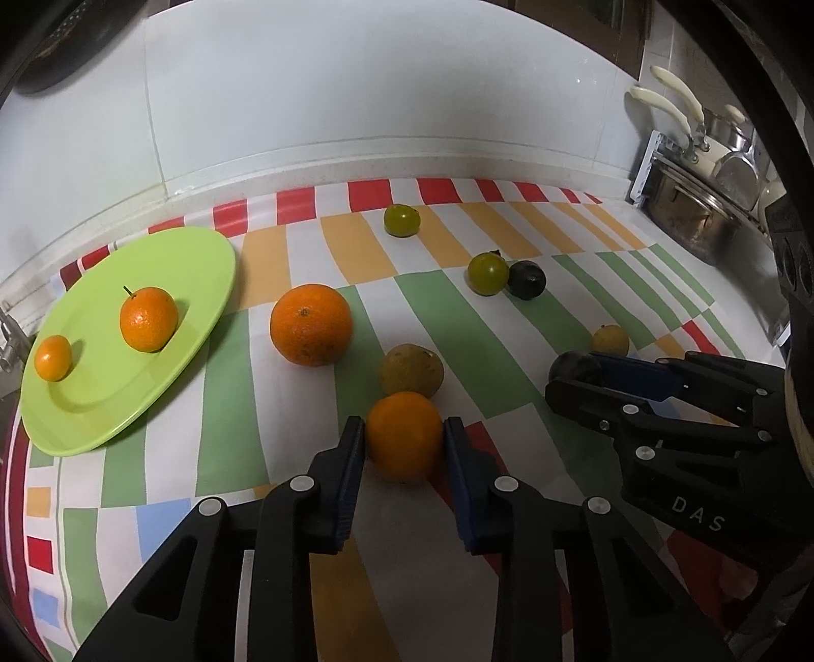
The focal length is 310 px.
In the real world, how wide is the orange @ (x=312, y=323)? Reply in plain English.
Probably around 40 mm.
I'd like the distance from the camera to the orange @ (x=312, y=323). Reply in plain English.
It's roughly 136 mm from the lens.
